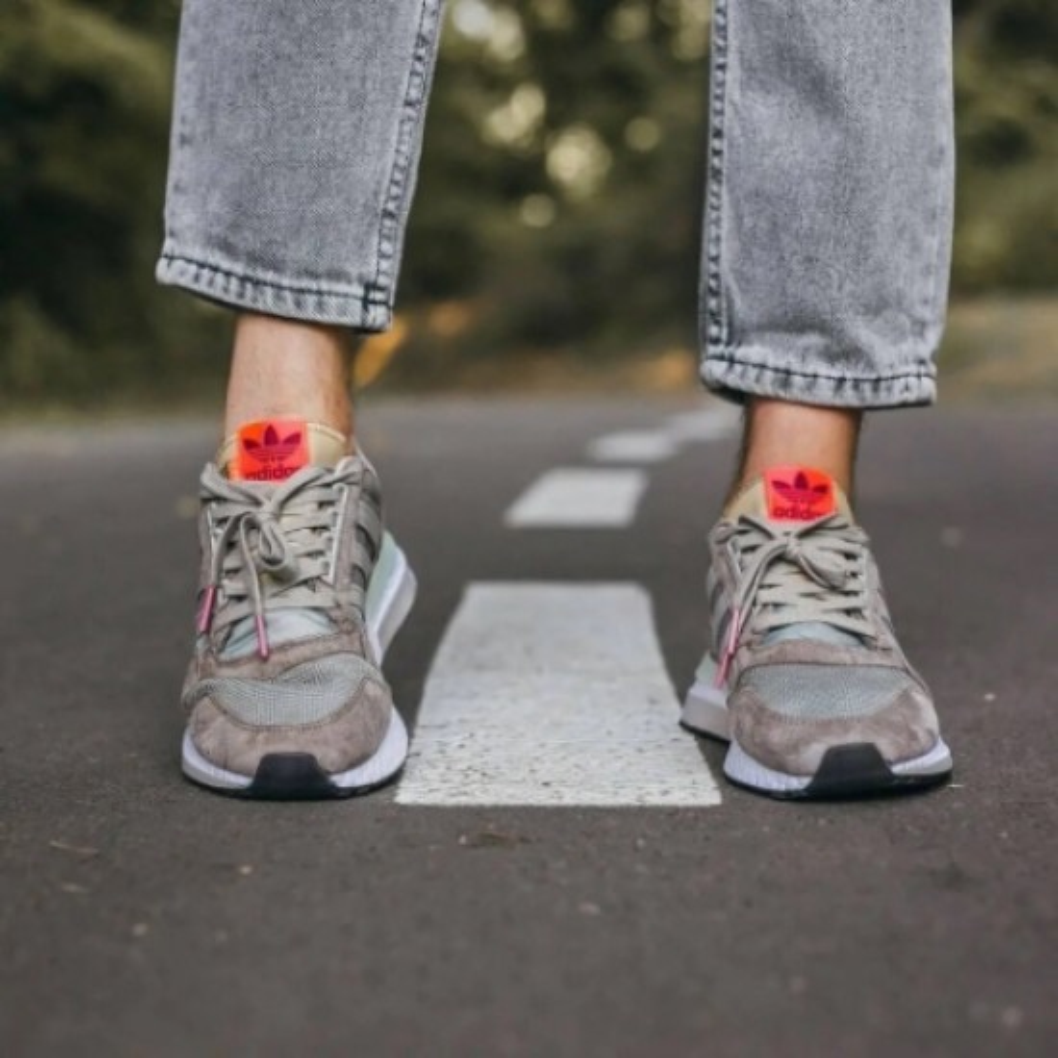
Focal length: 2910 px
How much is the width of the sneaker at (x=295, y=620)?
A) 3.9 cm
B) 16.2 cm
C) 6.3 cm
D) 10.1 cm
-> D
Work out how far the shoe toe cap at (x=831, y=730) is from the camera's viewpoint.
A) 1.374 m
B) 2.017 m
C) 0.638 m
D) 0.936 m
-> A
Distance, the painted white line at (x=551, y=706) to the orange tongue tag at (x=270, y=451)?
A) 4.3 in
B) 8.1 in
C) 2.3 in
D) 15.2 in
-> B
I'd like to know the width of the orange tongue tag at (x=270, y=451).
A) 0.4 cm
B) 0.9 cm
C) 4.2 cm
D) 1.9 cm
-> C
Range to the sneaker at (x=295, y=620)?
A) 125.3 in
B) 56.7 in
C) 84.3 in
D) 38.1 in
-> B
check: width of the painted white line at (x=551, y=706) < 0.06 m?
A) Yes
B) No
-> B
